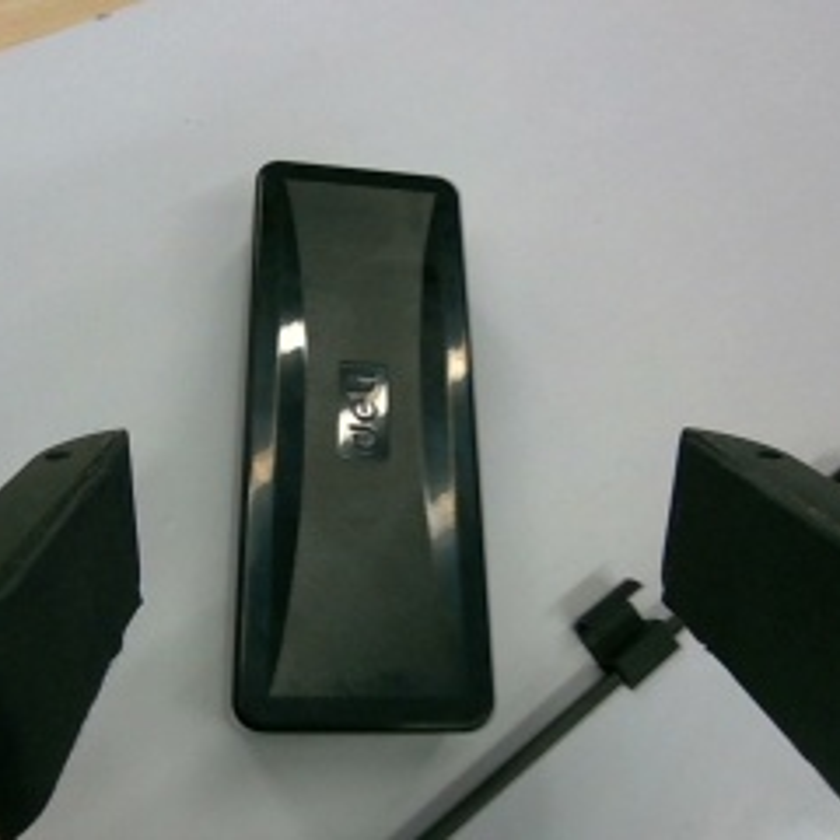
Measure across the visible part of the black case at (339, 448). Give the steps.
True size ≈ 4.8 cm
Edge pixels: (246, 448), (474, 448)
Size in the image = 474 − 246 = 228 px
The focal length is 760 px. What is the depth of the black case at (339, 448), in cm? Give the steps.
Depth = focal length × true size / size in the image = 760 × 4.8 / 228 = 16.0 cm
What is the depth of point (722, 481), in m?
0.088
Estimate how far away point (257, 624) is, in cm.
14.2
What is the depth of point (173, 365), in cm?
18.8
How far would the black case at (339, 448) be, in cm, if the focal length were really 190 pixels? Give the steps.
Depth = focal length × true size / size in the image = 190 × 4.8 / 228 = 4.0 cm
